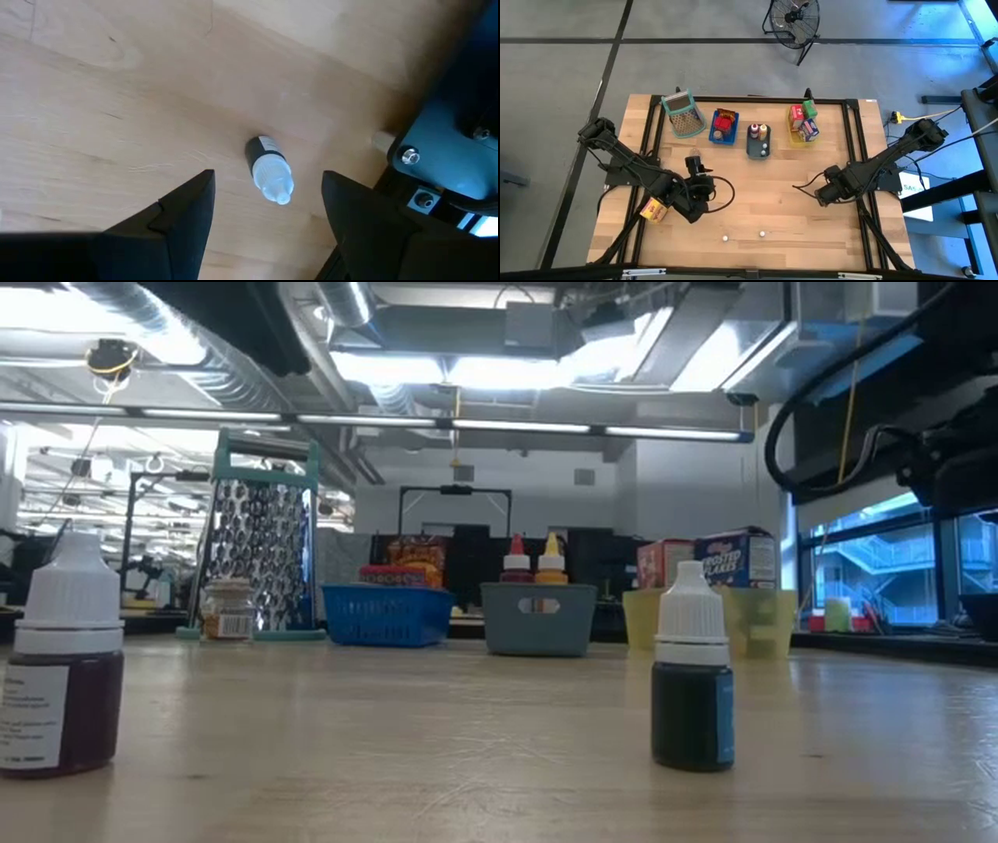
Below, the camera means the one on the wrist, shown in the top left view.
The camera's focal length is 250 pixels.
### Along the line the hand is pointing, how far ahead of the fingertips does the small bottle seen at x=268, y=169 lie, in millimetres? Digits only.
7

